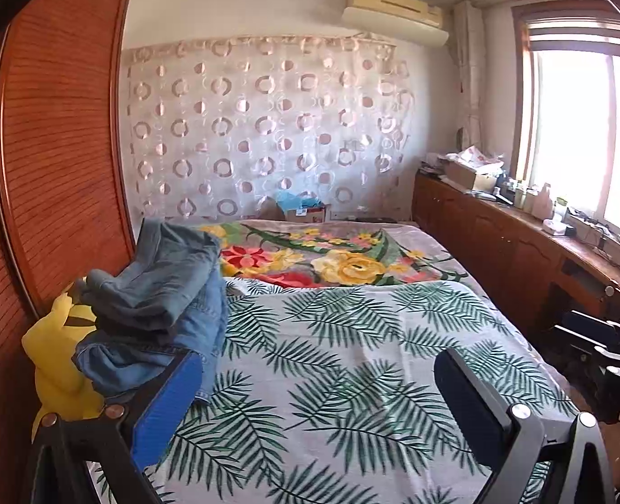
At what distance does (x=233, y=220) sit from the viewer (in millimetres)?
2127

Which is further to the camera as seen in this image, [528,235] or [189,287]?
[528,235]

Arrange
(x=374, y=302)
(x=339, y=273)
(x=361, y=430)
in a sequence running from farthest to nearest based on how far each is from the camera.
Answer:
(x=339, y=273), (x=374, y=302), (x=361, y=430)

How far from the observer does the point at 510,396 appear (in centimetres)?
26.9

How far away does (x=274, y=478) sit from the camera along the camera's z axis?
0.658ft

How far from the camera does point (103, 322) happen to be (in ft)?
0.826

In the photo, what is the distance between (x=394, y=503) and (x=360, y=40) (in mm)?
2443

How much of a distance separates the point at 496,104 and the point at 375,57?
39.63 inches

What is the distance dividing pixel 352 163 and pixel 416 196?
63.7 cm

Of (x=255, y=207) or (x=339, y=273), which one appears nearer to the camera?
(x=339, y=273)

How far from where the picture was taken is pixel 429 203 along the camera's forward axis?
209.1 centimetres

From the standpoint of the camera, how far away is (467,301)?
0.483 meters

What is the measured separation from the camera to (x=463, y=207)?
1.688 meters

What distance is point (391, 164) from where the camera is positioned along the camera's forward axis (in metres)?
2.132

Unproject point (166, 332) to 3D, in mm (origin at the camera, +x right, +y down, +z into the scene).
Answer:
(-154, 83, 260)

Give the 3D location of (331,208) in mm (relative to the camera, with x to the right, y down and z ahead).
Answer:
(168, -352, 2217)

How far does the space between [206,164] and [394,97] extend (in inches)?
61.03

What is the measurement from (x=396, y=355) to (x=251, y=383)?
20.5 centimetres

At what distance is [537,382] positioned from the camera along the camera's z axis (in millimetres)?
279

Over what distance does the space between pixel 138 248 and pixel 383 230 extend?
1339 millimetres

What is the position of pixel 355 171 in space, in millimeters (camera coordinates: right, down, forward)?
(351, -638, 2127)

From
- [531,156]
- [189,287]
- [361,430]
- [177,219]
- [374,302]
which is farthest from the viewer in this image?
[177,219]

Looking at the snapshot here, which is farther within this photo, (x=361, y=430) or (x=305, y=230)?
(x=305, y=230)
